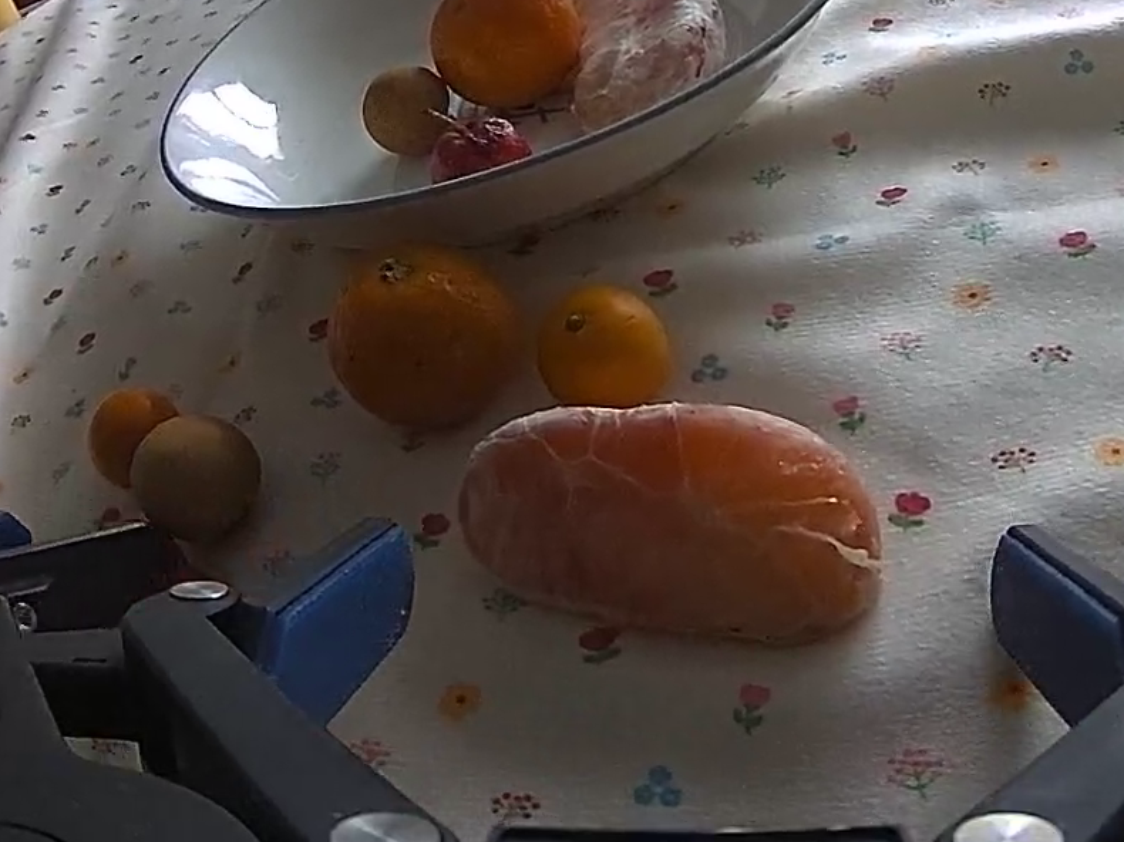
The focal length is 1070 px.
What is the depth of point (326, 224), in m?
0.225
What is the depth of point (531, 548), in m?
0.171
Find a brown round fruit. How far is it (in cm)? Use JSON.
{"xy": [194, 475], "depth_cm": 19.4}
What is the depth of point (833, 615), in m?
0.158
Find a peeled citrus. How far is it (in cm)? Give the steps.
Pixel: (669, 524)
Edge pixels: (661, 633), (679, 402)
Size in pixels = sqrt((679 - 661)**2 + (633 - 402)**2) = 232 px
Physical size ~ 3.8 cm
Distance from the camera = focal length * physical size / size in pixels = 1070 * 3.8 / 232 = 17.5 cm
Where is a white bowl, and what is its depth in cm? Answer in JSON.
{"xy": [299, 53], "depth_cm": 33.4}
